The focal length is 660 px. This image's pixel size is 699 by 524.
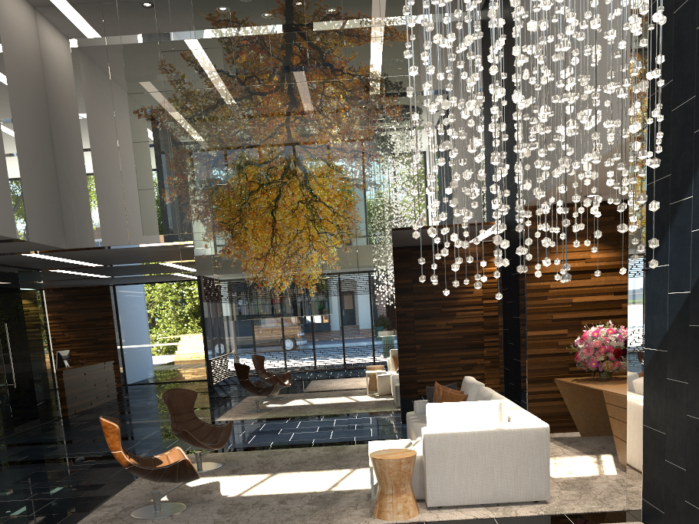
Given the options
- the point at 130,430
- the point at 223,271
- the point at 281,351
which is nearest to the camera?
the point at 223,271

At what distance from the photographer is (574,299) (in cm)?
819

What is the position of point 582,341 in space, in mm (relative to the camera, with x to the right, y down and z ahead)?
(2632, 873, 7441)

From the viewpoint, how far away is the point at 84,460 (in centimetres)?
824

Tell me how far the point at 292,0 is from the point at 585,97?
6.24 m

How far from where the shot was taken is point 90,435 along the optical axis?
10233 millimetres

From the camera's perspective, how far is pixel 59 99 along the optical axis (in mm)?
9905

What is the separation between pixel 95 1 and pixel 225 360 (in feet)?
16.4

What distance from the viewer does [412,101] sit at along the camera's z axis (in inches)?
349

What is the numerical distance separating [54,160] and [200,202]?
249 cm

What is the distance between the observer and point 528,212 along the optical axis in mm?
4007

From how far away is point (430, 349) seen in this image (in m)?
12.5

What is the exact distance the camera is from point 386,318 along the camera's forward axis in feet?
31.5

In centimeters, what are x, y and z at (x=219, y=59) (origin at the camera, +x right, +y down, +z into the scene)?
(-158, -238, 895)

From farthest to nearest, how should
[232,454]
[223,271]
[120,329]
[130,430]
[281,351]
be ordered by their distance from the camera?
[120,329], [130,430], [281,351], [223,271], [232,454]

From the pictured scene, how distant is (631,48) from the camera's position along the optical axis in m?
5.14

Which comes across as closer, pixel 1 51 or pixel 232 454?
pixel 232 454

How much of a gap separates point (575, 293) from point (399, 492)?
417 cm

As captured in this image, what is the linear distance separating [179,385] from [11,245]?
925 cm

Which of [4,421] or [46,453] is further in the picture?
[4,421]

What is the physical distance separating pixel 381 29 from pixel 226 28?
1878 mm

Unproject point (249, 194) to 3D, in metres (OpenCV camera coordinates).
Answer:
(-1.26, -0.81, 8.84)

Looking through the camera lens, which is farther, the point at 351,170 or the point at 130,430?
the point at 130,430
